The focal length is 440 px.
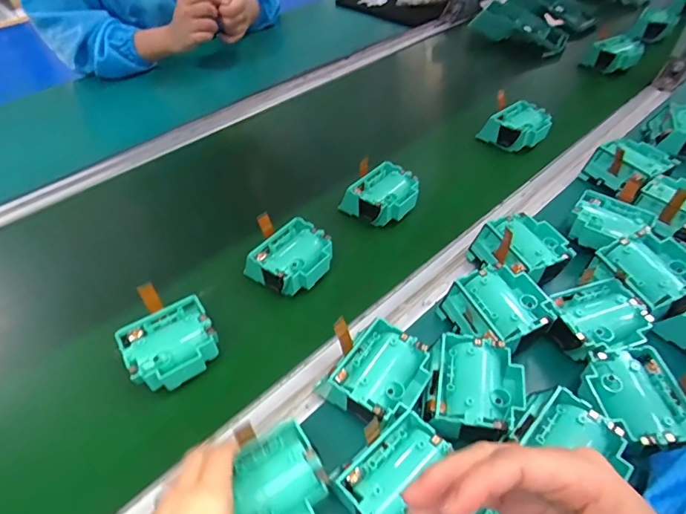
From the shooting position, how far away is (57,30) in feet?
2.537

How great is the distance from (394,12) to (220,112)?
543mm

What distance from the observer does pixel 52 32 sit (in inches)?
30.51

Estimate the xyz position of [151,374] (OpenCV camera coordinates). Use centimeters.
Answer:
(-15.6, 9.6, 35.7)

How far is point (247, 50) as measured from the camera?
0.858 m

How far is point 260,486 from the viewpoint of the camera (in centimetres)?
29.1

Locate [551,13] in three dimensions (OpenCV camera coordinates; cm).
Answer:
(45.9, -53.6, 96.5)

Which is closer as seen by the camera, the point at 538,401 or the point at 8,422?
the point at 538,401

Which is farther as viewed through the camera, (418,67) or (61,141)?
(418,67)

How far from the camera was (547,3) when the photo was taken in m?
0.972

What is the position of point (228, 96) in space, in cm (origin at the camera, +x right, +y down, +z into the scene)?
(-23.5, -32.8, 89.7)

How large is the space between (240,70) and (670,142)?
2.377 feet

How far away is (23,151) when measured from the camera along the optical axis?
890mm

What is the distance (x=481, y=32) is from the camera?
2.933ft

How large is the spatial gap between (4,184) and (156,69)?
39.7 cm

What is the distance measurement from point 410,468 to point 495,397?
0.086m

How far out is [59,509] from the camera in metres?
1.079

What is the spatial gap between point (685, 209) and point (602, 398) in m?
0.266

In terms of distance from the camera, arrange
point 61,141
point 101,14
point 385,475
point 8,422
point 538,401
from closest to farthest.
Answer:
point 385,475
point 538,401
point 101,14
point 61,141
point 8,422

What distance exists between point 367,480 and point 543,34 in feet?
2.915

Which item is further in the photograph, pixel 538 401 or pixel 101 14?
pixel 101 14

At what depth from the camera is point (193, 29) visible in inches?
29.19

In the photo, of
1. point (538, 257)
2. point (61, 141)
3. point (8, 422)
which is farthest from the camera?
point (8, 422)
